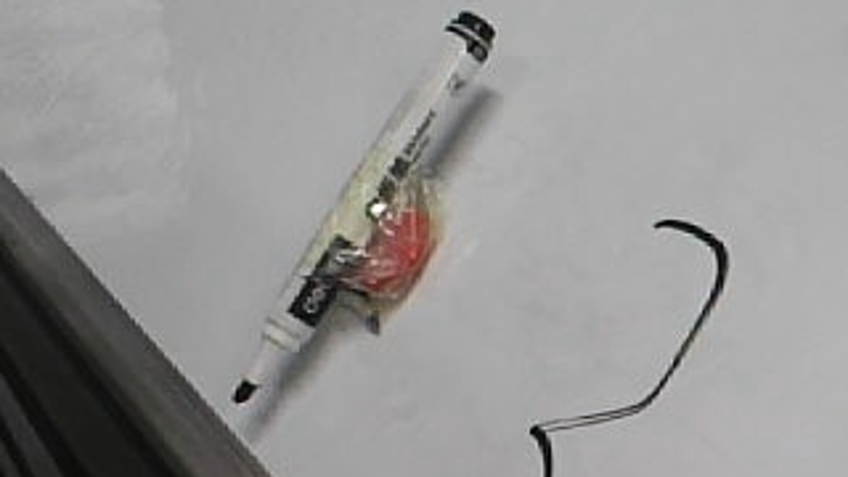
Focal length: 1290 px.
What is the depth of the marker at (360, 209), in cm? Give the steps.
Physical span ≈ 13.7 cm
Endpoints: (242, 401), (480, 18)
Span in pixels = √((480 − 242)² + (401 − 18)²) = 451 px
Depth = focal length × physical span / span in pixels = 1290 × 13.7 / 451 = 39.2 cm
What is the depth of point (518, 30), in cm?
43.4
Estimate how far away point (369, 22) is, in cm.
48.0
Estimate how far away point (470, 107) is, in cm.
42.6
